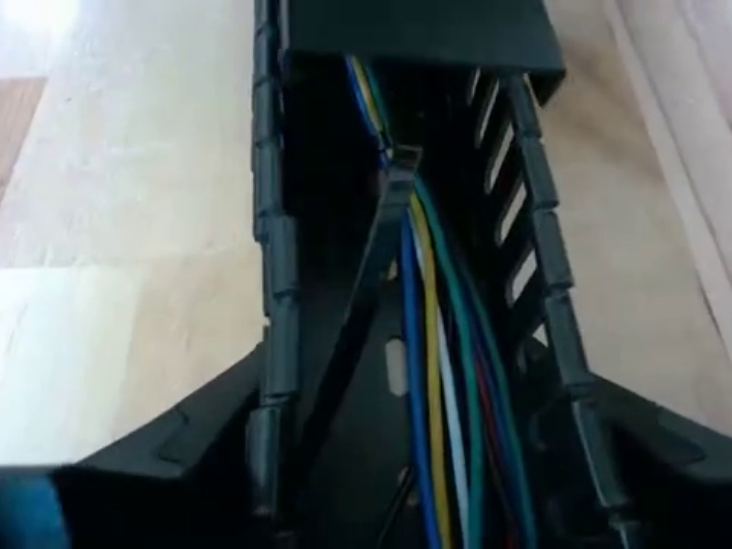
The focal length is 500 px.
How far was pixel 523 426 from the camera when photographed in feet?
0.283

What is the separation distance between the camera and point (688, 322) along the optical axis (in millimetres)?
104

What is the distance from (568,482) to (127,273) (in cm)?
10.0

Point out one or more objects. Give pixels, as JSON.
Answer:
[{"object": "thin black strap", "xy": [368, 305]}, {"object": "cables", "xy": [435, 380]}]

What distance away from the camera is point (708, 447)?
0.063 metres

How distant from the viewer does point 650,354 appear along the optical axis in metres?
0.102

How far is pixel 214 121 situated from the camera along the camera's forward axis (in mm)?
128

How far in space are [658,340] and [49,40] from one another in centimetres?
17.6

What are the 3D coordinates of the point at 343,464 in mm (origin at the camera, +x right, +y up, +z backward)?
(-4, -37, -97)

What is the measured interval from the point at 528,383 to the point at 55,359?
100 mm

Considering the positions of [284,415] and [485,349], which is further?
[485,349]

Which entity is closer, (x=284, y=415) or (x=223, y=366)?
(x=284, y=415)

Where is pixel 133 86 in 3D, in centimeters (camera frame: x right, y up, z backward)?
(-6.3, 5.1, -13.2)

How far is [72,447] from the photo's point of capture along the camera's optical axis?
3.99 inches

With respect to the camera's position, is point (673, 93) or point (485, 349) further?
point (673, 93)

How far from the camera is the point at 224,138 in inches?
4.95

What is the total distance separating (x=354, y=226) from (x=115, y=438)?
68 millimetres

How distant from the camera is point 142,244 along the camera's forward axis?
0.115m
